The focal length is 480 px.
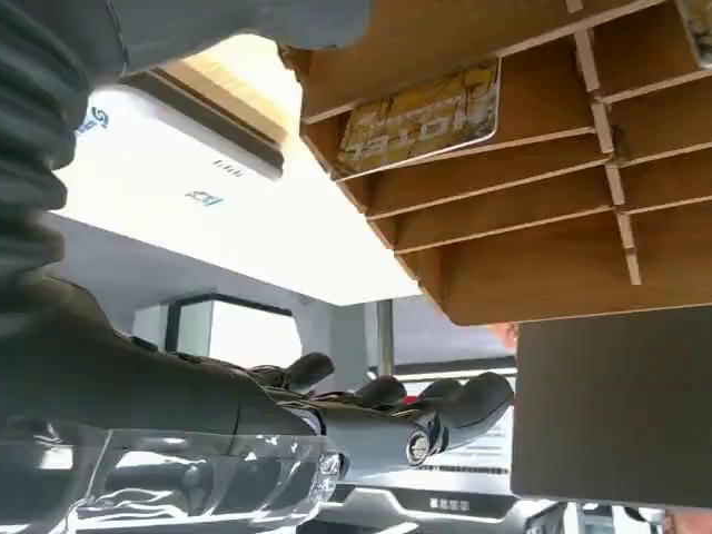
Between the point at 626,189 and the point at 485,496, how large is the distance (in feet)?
24.037

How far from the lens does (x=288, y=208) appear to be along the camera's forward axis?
45.4 cm

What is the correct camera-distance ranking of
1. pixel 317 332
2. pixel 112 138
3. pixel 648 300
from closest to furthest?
pixel 648 300, pixel 112 138, pixel 317 332

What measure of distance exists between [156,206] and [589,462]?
0.402 m

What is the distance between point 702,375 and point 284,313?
3950 mm

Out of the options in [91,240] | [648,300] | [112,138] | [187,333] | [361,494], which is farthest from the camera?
[361,494]

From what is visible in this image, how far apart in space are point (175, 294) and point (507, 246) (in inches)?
142.99

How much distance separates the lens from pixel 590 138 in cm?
16.8

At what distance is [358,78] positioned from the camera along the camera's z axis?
0.571 feet

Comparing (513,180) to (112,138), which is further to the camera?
(112,138)

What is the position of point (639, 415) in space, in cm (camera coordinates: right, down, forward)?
(16.7, 8.8, 27.0)

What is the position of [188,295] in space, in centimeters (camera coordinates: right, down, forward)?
(-122.9, 21.1, 364.7)

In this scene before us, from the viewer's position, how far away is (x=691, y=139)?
0.150 m

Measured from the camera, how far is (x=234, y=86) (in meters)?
0.294

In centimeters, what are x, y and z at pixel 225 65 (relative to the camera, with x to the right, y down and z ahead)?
(-7.3, -11.4, 27.8)

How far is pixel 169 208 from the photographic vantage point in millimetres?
454

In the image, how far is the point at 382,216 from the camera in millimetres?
218

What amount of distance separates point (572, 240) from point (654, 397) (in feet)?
0.388

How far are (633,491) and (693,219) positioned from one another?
150 millimetres

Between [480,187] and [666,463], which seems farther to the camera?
[666,463]

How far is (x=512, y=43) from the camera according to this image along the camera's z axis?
142mm

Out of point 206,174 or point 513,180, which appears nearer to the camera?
point 513,180

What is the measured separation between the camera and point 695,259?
204 mm
